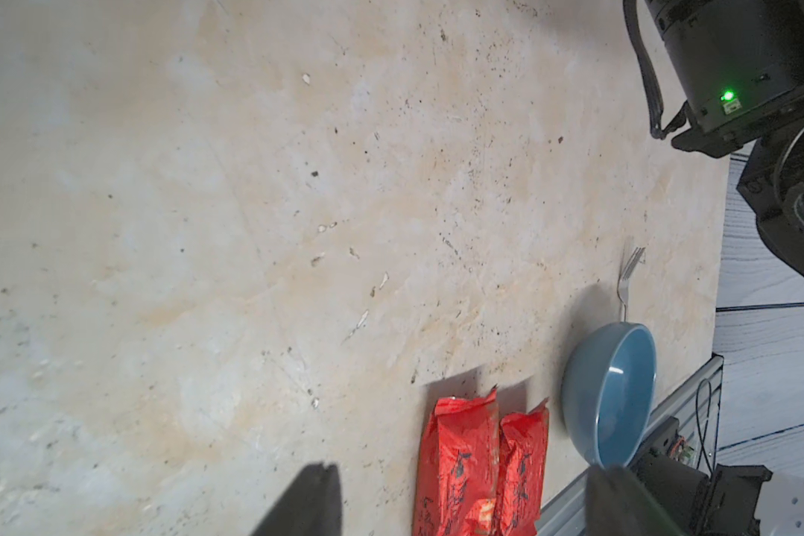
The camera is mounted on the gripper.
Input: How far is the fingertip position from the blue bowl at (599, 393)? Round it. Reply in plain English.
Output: About 13 in straight-line.
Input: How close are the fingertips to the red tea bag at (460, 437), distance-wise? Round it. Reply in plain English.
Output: Roughly 9 in.
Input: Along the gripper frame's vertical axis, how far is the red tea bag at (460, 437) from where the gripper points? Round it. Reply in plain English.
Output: In gripper coordinates, the vertical correction needed to align with the red tea bag at (460, 437) is 7 in down.
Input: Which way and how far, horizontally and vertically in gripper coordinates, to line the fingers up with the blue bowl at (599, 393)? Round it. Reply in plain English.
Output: To line the gripper up with the blue bowl at (599, 393) in its own frame, it should move 4 in to the right and 8 in down.
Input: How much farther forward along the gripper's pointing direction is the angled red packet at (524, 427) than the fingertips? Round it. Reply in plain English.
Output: 7 in from the fingertips.
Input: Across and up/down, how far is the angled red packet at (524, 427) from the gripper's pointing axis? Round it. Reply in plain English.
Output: It's 2 in to the right and 8 in down.
